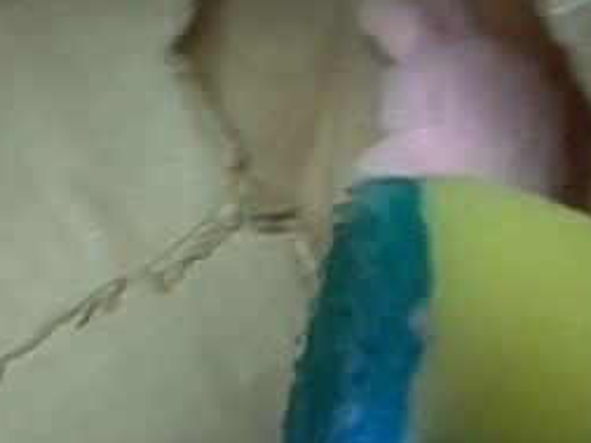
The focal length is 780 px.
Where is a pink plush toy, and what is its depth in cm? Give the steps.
Position in the image: (470, 111)
Endpoints: (384, 92), (555, 94)
Apparent span = √((555 - 384)² + (94 - 92)²) = 171 px
True span ≈ 3.8 cm
Distance from the camera = focal length · true span / apparent span = 780 · 3.8 / 171 = 17.3 cm
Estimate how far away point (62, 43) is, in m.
0.169
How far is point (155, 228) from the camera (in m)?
0.169
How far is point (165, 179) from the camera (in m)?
0.170
